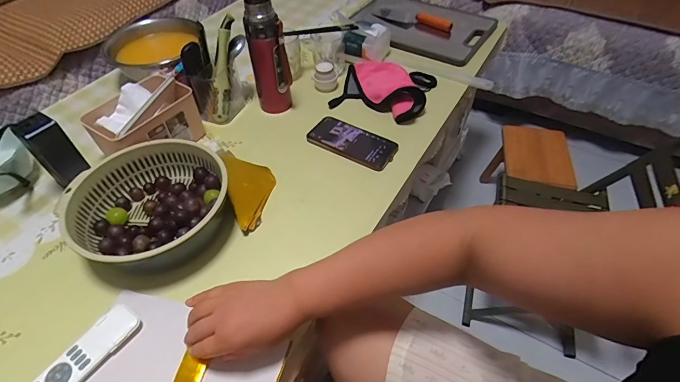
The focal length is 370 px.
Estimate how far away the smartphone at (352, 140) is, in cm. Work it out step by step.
Opposite edges: (314, 126), (392, 159)
Physical size across the line of sight ≈ 15.8 cm
Apparent size = sqrt((392 - 314)^2 + (159 - 126)^2) = 85 px
Distance from the camera = focal length * physical size / apparent size = 370 * 15.8 / 85 = 68.8 cm
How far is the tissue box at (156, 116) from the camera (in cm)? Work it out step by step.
Opposite edges: (81, 124), (197, 106)
Physical size across the line of sight ≈ 21.2 cm
Apparent size = sqrt((197 - 81)^2 + (124 - 106)^2) = 117 px
Distance from the camera = focal length * physical size / apparent size = 370 * 21.2 / 117 = 67.0 cm
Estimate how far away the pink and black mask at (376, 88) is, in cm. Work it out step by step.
Opposite edges: (328, 106), (437, 81)
Physical size across the line of sight ≈ 23.5 cm
Apparent size = sqrt((437 - 328)^2 + (106 - 81)^2) = 112 px
Distance from the camera = focal length * physical size / apparent size = 370 * 23.5 / 112 = 77.6 cm
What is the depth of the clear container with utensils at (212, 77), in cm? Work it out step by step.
Opposite edges: (226, 13), (226, 123)
Physical size across the line of sight ≈ 21.8 cm
Apparent size = 123 - 13 = 110 px
Distance from the camera = focal length * physical size / apparent size = 370 * 21.8 / 110 = 73.3 cm
